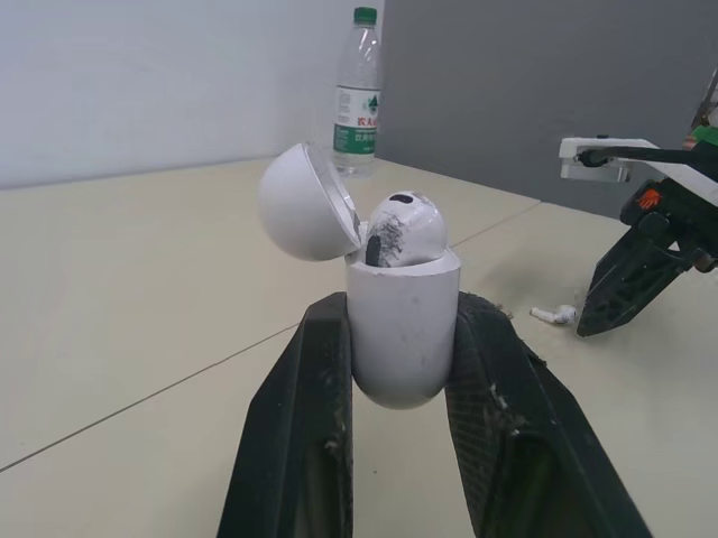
(1) Robot gripper fingers open to 3 centimeters: is the lid too wide to fit between them?
[a] No [b] Yes
Solution: [a]
(2) Along the camera's axes, how far is it from the earbud at pixel (x=407, y=229) to the lid at pixel (x=307, y=213) in each of left/right, up/down and forward/back? (Unit: centimetres)
Solution: Left by 1.7 centimeters, up by 0.3 centimeters and forward by 0.1 centimeters
